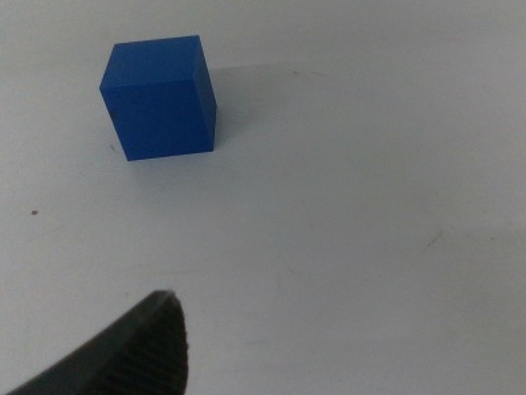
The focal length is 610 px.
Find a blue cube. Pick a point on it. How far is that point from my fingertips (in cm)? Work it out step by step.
Where the fingertips would meet: at (372, 331), depth ≈ 11.9 cm
Blue cube: at (154, 88), depth ≈ 33.6 cm
Forward = object depth − fingertip depth = 33.6 − 11.9 = 21.7 cm
Right of the fingertips ≈ -10.8 cm
Down from the fingertips ≈ -7.6 cm
Distance = √(forward² + right² + down²) = √(21.7² + (-10.8)² + (-7.6)²) = 25.4 cm
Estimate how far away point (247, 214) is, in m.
0.33
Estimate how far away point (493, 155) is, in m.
0.35
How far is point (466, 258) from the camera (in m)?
0.29
